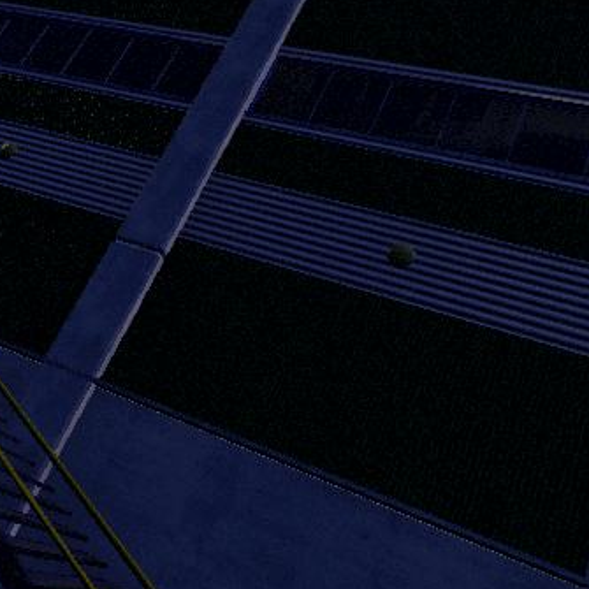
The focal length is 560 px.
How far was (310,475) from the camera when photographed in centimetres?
775

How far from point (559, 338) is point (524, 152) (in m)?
3.48

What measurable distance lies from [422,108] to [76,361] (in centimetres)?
760

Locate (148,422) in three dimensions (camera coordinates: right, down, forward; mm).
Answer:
(-2236, 1957, 8166)

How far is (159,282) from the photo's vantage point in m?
9.39

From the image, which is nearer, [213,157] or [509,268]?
[509,268]

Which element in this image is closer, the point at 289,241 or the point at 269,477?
the point at 269,477

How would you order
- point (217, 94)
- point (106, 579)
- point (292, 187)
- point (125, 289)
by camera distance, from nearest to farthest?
point (106, 579) < point (125, 289) < point (292, 187) < point (217, 94)

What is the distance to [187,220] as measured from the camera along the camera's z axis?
999 centimetres

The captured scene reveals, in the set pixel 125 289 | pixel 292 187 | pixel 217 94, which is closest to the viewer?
pixel 125 289

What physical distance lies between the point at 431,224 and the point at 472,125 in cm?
227

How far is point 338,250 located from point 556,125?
170 inches

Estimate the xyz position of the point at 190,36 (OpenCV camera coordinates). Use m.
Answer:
(-2.29, -5.40, 12.32)

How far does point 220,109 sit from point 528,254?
589cm

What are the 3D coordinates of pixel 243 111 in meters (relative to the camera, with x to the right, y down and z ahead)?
(-1.06, -3.42, 11.10)

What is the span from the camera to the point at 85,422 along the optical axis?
322 inches

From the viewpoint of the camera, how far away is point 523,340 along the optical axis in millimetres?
8663

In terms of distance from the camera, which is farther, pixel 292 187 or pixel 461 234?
pixel 292 187

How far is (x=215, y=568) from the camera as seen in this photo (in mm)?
7146

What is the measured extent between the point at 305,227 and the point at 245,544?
5.17 meters

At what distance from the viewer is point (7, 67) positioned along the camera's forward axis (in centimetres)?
1230

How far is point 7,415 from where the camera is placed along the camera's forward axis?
8.27m

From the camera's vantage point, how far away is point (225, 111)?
10.9 meters
